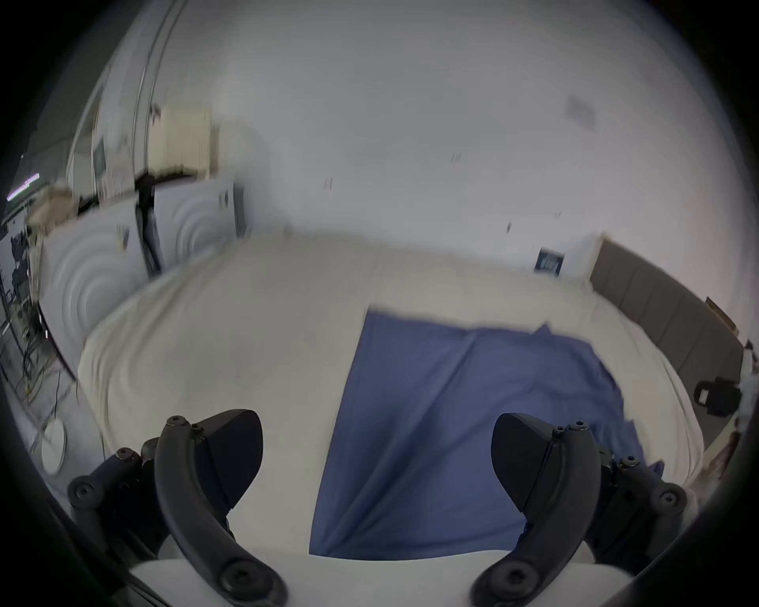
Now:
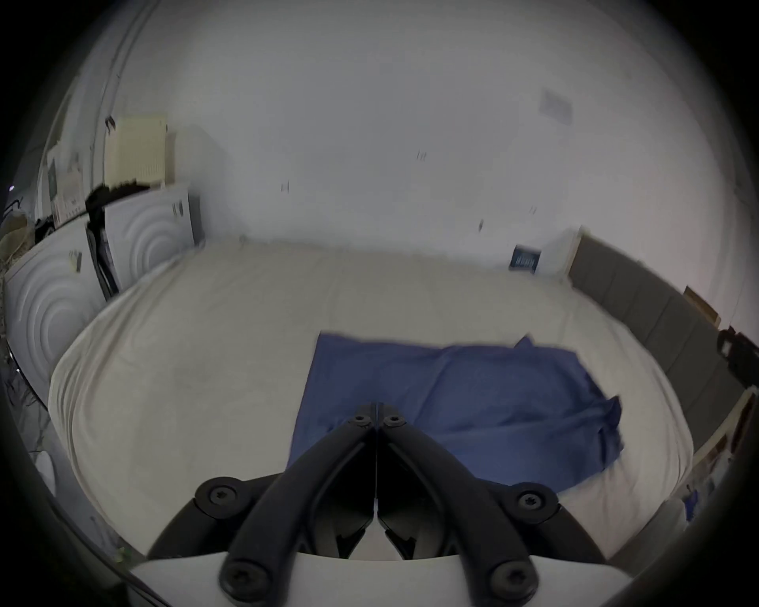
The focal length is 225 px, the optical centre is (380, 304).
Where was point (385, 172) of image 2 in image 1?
[421, 175]
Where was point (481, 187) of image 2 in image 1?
[509, 193]
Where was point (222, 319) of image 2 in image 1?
[276, 294]
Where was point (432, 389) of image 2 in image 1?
[462, 358]
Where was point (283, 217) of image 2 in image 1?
[324, 213]
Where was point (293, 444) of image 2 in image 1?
[345, 392]
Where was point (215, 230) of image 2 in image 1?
[256, 222]
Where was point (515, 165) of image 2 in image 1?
[541, 172]
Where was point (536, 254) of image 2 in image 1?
[560, 257]
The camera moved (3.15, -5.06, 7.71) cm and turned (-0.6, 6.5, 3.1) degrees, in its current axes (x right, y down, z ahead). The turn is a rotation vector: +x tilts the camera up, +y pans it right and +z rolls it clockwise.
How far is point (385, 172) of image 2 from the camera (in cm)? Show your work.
Same point in image 1: (421, 175)
Lens distortion: too large to triangulate
Depth ≈ 90.7 cm
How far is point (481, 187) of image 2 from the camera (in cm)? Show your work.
Same point in image 1: (509, 193)
Lens distortion: too large to triangulate
Depth ≈ 90.0 cm
